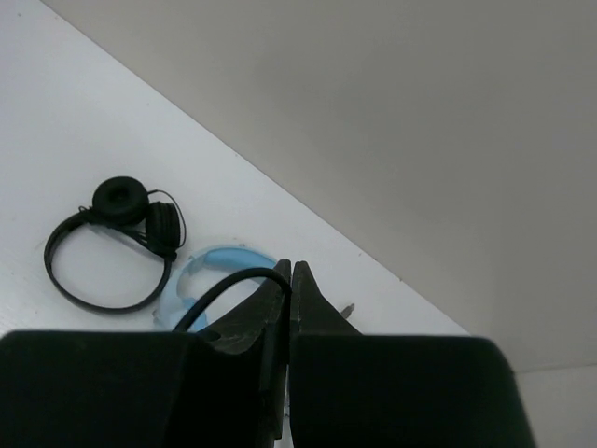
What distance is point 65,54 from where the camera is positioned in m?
0.58

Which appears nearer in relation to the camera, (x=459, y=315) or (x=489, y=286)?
(x=489, y=286)

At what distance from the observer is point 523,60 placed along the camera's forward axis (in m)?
0.37

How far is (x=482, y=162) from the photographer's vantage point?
0.47 metres

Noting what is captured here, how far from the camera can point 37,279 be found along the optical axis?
1.421ft

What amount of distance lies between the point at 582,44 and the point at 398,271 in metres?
0.44

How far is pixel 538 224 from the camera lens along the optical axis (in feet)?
1.61

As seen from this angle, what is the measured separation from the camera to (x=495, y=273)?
0.59 metres

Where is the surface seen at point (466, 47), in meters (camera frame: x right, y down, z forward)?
(0.170, -0.184, 0.384)

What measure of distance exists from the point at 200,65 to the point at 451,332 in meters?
0.65

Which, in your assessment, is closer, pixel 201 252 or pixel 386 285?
pixel 201 252

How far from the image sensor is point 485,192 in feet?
1.62

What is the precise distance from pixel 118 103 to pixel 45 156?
0.15 metres

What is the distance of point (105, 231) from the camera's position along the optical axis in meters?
0.49

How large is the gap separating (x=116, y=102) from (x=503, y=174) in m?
0.59

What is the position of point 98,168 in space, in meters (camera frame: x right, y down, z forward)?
(-0.301, -0.076, 0.525)

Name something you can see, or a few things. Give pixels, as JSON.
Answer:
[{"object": "cable", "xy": [223, 287]}]

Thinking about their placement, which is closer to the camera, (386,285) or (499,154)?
(499,154)
